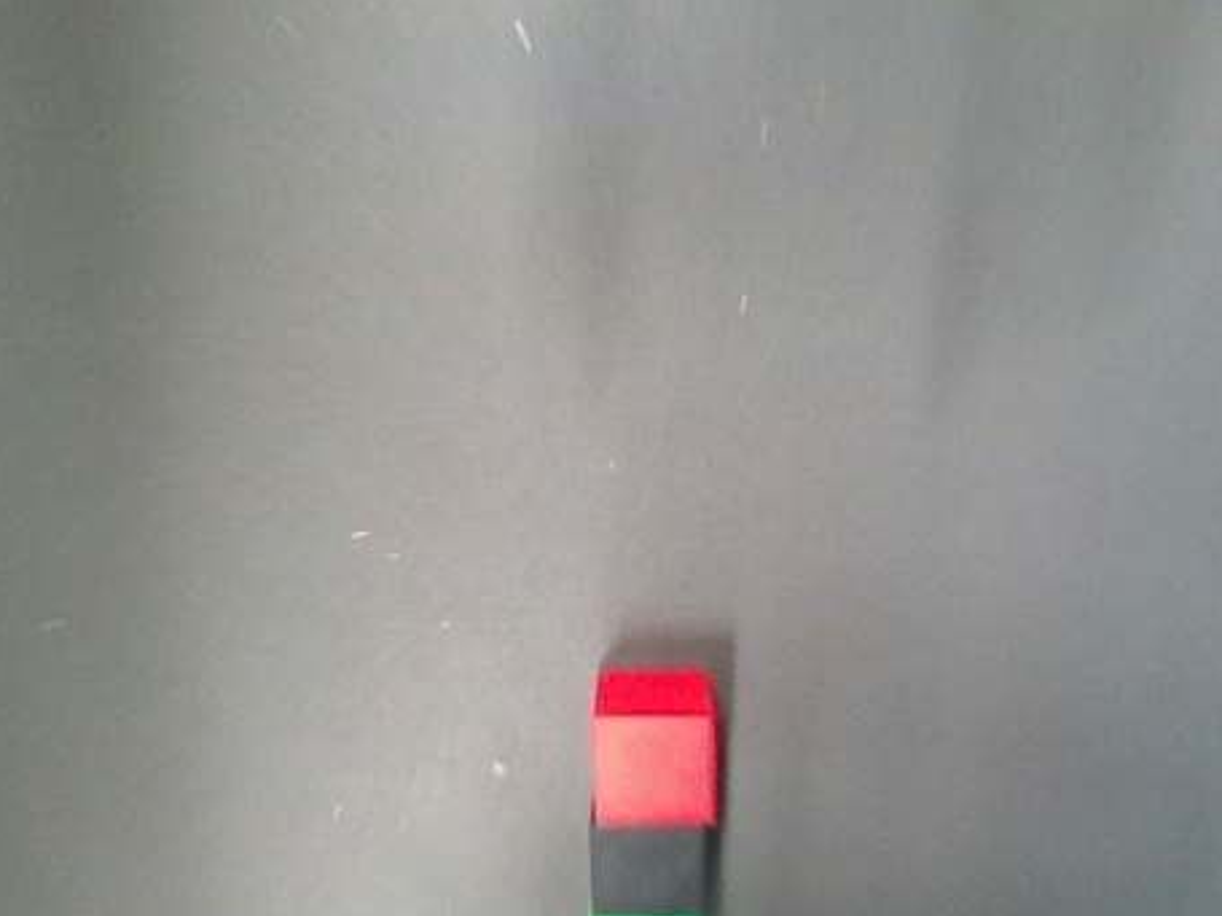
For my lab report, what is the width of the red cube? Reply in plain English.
My estimate is 3.3 centimetres.
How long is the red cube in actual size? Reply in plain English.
It comes to about 4.7 centimetres.
